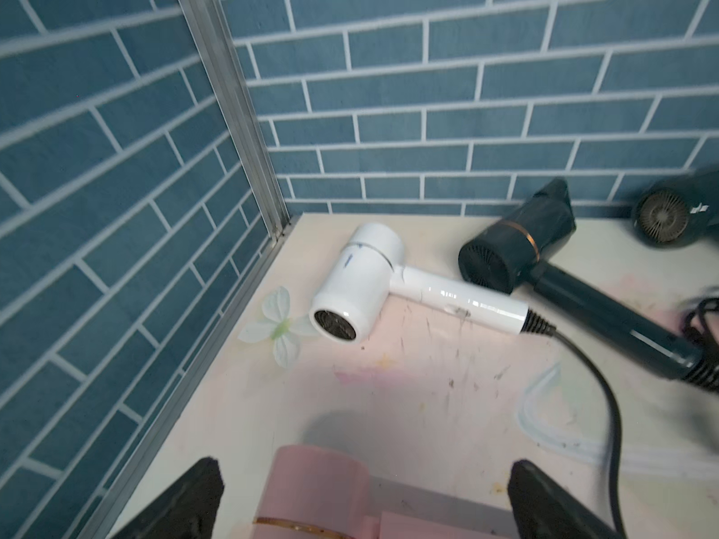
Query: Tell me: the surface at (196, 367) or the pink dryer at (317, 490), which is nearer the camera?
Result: The pink dryer at (317, 490).
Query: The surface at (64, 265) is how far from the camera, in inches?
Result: ~10.3 inches.
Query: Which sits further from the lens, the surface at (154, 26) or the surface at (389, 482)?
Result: The surface at (154, 26).
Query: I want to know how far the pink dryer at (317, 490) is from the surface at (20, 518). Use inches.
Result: ~10.1 inches.
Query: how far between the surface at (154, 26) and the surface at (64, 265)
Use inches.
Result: ~9.7 inches.
